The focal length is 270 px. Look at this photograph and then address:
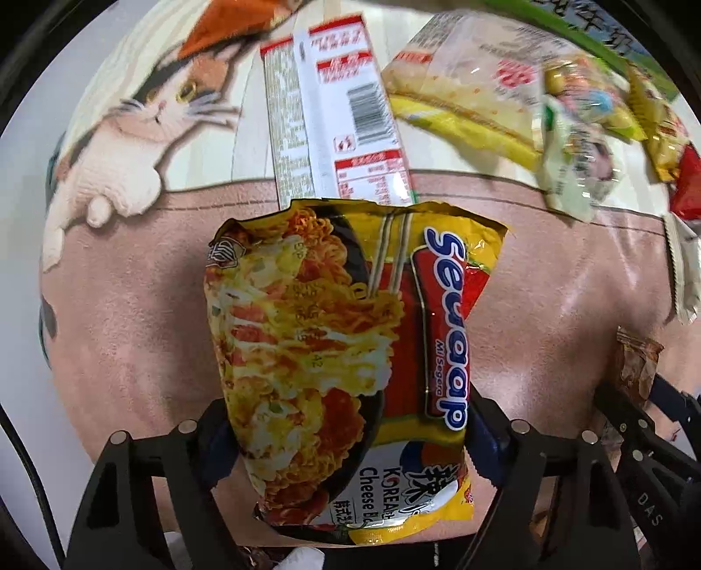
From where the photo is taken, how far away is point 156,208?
0.107 m

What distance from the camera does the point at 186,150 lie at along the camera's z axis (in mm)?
105

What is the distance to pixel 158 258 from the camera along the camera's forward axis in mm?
107

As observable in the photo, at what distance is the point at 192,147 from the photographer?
105 millimetres

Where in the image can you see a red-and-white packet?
[337, 110]

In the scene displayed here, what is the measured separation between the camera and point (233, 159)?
0.347ft

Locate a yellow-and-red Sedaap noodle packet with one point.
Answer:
(337, 351)

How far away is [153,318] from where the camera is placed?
4.23 inches

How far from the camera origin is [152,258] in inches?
4.22

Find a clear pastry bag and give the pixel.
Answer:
[473, 88]

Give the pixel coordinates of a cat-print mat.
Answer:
[132, 329]
